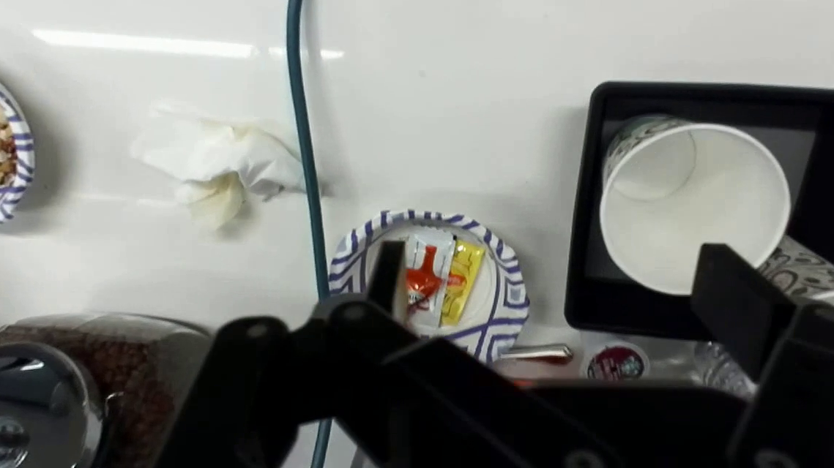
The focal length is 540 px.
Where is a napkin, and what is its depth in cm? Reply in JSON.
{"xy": [227, 158], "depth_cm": 37.0}
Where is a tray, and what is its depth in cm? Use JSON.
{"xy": [826, 129], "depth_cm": 35.1}
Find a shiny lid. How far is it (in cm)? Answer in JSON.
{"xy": [38, 403], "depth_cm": 35.3}
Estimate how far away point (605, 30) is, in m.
0.348
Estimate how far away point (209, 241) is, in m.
0.442
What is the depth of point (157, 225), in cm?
44.2
